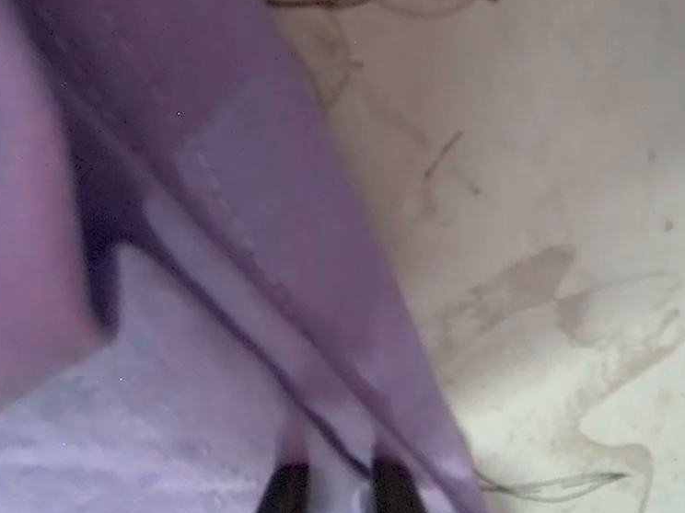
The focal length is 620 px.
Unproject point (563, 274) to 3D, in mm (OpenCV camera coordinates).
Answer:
(32, 2, 92)

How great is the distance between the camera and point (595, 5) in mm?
71

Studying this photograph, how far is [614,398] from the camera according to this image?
0.351ft

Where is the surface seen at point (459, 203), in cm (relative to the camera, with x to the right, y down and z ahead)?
(1.6, -0.7, 8.4)

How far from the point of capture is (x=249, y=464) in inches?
3.96

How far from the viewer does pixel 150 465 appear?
3.87 inches

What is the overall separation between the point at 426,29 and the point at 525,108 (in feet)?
0.055

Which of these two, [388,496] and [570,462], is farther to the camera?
[570,462]

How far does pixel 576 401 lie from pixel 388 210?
0.048 meters

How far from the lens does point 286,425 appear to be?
97mm

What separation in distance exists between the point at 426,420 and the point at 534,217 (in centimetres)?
3.6

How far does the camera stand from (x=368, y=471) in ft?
0.340

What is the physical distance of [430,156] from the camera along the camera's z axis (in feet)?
0.261

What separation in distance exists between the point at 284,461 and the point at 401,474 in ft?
0.059

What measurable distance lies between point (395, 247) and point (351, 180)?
1.2cm

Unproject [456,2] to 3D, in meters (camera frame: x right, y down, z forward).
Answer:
(0.013, -0.028, 0.069)

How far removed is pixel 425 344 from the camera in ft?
0.317

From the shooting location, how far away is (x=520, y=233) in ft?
0.287

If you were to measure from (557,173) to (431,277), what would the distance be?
22mm
